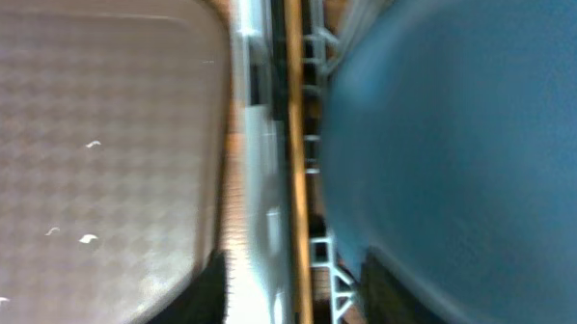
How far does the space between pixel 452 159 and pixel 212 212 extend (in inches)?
6.24

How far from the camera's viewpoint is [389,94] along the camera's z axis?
7.37 inches

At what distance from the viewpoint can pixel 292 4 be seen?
0.202 metres

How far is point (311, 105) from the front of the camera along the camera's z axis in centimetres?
21.4

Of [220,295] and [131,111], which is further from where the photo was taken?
[131,111]

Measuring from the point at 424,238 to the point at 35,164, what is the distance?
266mm

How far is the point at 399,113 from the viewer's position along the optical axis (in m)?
0.187

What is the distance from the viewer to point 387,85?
0.187 m

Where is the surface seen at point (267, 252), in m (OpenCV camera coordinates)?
(-0.008, 0.035, 0.123)

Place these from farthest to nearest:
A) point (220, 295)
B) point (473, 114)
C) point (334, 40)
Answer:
point (334, 40), point (473, 114), point (220, 295)

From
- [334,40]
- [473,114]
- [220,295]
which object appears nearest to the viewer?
[220,295]

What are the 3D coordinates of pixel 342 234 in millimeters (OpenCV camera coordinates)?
(33, 45, 196)

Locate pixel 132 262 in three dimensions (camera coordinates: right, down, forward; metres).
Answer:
(-0.109, 0.070, 0.217)

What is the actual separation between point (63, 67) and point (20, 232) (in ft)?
0.398

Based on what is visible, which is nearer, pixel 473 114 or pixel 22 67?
pixel 473 114

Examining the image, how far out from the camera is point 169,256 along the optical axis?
8.54 inches

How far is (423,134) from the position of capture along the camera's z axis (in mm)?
188

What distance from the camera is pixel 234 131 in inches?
8.66

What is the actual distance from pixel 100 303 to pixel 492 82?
11.64 inches

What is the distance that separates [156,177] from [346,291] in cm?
15.0

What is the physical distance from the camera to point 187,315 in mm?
69

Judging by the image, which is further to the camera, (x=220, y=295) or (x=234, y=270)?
(x=234, y=270)

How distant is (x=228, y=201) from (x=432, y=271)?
0.137 m
